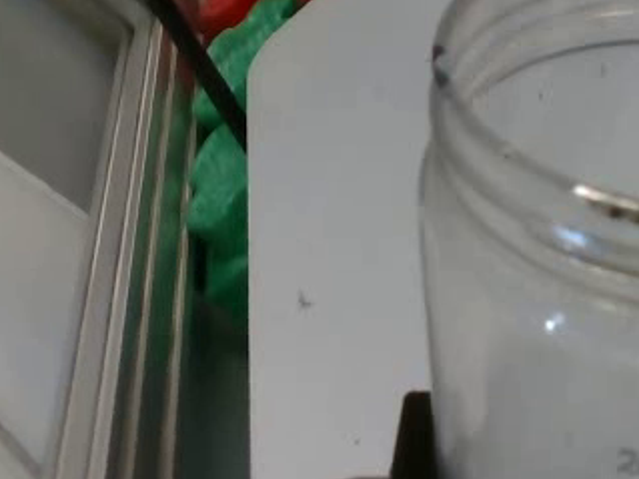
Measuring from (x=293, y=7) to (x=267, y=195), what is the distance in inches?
13.74

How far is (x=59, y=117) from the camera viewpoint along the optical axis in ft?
3.36

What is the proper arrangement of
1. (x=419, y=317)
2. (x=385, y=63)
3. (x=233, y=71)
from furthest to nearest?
1. (x=233, y=71)
2. (x=385, y=63)
3. (x=419, y=317)

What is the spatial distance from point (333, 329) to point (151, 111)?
1.541ft

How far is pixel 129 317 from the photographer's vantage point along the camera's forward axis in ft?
2.62

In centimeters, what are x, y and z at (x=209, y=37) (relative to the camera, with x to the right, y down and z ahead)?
(-10.0, -18.6, 111.8)

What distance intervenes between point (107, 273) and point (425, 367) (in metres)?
0.40

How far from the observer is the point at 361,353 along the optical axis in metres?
0.55

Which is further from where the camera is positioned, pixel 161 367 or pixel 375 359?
pixel 161 367

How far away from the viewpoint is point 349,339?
562 mm

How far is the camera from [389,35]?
71.9 centimetres

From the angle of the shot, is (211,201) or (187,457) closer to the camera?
(187,457)

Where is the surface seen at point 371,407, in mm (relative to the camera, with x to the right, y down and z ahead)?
(22, 73, 521)

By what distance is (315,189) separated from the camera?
2.205 ft

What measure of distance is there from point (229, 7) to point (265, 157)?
0.40m

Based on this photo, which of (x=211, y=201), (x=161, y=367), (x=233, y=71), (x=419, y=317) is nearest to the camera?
(x=419, y=317)

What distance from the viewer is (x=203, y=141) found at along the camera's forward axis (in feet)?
3.32

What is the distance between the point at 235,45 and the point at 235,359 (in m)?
0.27

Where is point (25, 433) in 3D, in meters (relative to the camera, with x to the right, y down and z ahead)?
(-0.182, 0.121, 0.768)

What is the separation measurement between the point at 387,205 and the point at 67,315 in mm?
345

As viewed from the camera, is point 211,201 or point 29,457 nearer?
point 29,457

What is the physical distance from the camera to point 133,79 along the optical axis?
1063 millimetres

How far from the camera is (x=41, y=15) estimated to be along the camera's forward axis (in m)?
1.10
